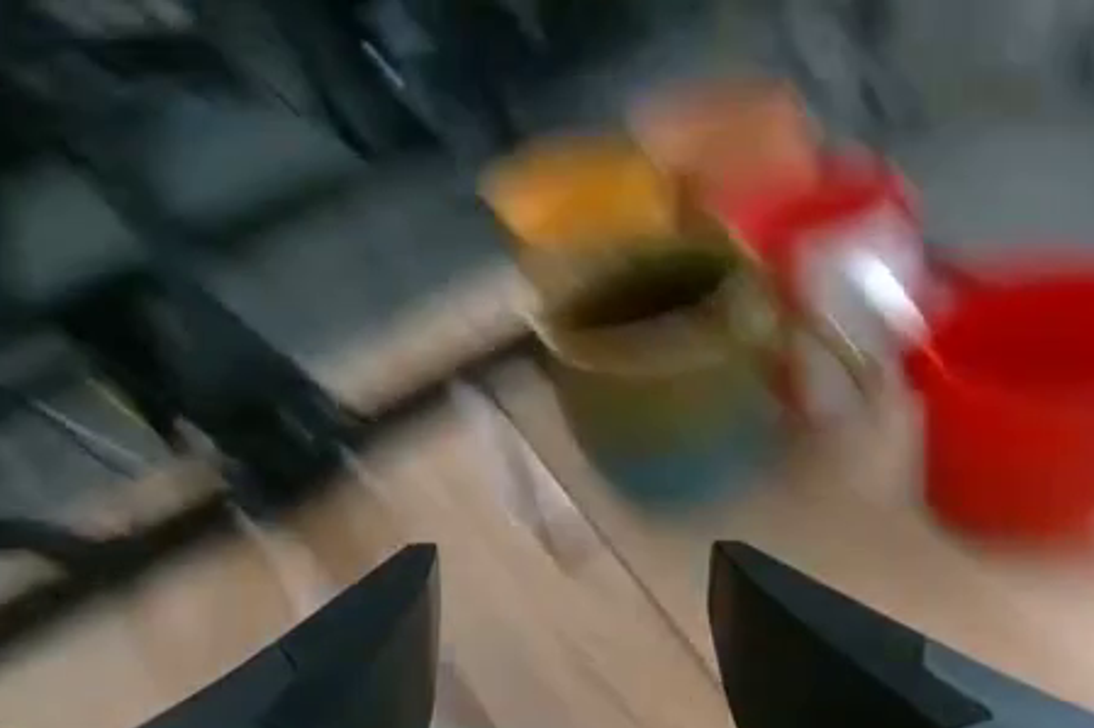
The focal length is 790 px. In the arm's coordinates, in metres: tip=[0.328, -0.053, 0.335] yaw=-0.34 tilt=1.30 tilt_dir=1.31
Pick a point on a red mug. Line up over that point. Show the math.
Red mug: pixel (1056, 361)
Spot straight below the gripper: below the image
Error right in the image ≈ 0.175 m
Error up in the image ≈ 0.192 m
Image right, in the arm's axes = (cos(yaw), sin(yaw)) = (cos(-0.34), sin(-0.34)) = (0.943, -0.333)
Image up, in the arm's axes = (-sin(yaw), cos(yaw)) = (0.333, 0.943)
Move = error right · image right + error up · image up = 0.175 · (0.943, -0.333) + 0.192 · (0.333, 0.943) = (0.229, 0.123) m
New position = tip + move = (0.328, -0.053) + (0.229, 0.123) = (0.557, 0.070) m
Length of the move = √(0.229² + 0.123²) = 0.260 m
Lined up before moving (within 0.02 m)? 0.260 ≥ 0.02, so no
